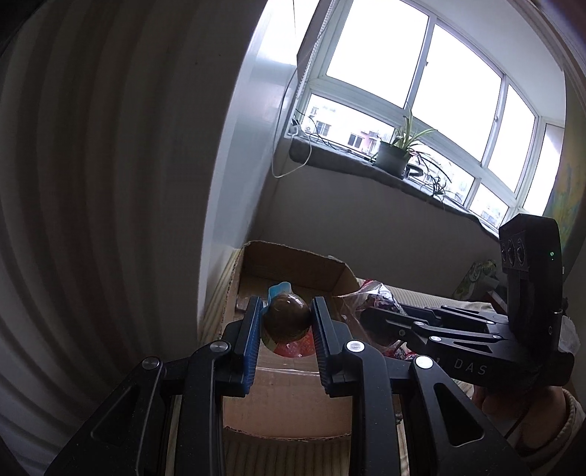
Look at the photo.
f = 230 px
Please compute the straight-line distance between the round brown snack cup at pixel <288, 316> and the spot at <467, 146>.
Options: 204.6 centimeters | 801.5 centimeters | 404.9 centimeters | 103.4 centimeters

204.6 centimeters

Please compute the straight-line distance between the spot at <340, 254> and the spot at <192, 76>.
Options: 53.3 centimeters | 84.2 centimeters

84.2 centimeters

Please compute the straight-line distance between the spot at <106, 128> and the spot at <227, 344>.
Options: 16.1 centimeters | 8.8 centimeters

16.1 centimeters

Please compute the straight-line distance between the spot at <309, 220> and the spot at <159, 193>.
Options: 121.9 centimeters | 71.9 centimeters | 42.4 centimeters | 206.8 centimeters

71.9 centimeters

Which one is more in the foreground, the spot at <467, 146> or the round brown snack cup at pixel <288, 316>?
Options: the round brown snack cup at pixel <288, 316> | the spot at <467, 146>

the round brown snack cup at pixel <288, 316>

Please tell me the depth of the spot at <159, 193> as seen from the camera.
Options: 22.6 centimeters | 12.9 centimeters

12.9 centimeters

